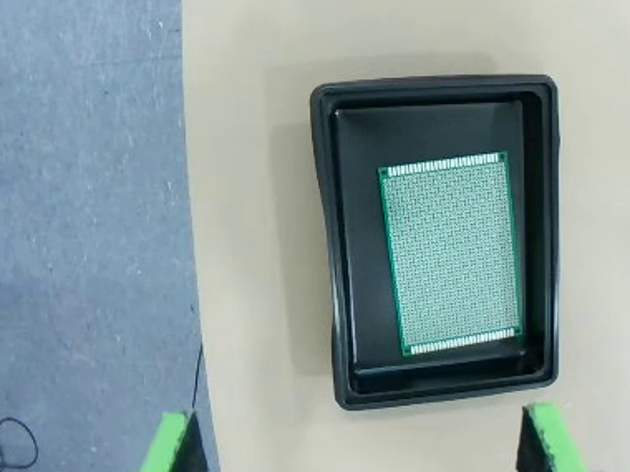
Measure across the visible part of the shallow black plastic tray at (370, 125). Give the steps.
Actual span ≈ 13.2 cm
Edge pixels: (329, 247), (556, 230)
Span in pixels = √((556 − 329)² + (247 − 230)²) = 228 px
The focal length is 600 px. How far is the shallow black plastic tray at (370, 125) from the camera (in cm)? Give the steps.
Depth = focal length × actual span ÷ span in pixels = 600 × 13.2 ÷ 228 = 34.7 cm
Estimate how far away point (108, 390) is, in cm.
125.5
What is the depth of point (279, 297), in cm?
35.8
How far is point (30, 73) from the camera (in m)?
1.111
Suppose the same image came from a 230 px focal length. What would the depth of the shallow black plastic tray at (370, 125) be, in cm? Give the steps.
Depth = focal length × actual span ÷ span in pixels = 230 × 13.2 ÷ 228 = 13.3 cm
